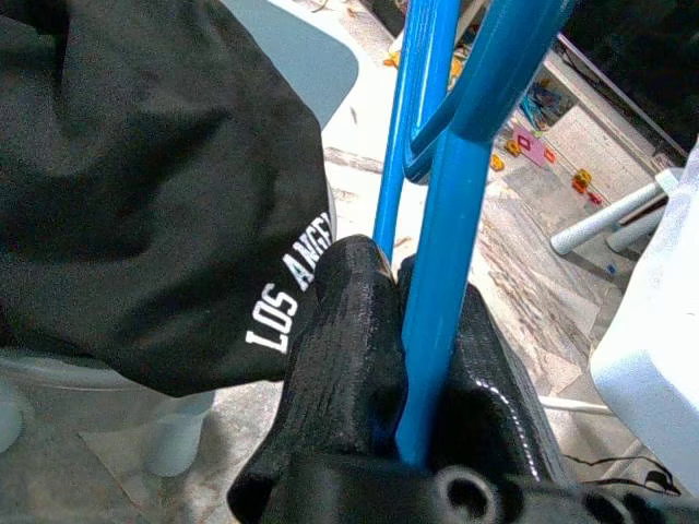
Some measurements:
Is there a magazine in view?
no
What is the depth value of pixel <301, 253>?
276 mm
Depth of pixel <83, 384> from the viewer?
211 mm
So how far away from us is the blue bar located at <442, 239> in this picture?
62 mm
